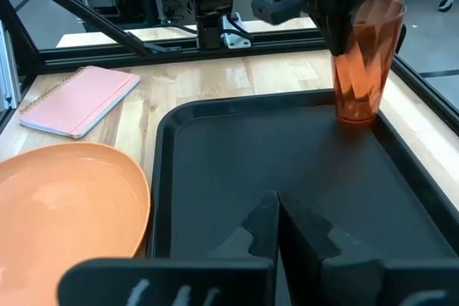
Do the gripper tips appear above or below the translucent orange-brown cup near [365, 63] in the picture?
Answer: below
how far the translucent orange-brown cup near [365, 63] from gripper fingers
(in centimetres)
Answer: 31
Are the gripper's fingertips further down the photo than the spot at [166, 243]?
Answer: no
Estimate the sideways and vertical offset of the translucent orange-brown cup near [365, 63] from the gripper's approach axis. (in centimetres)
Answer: 14 right, 4 up
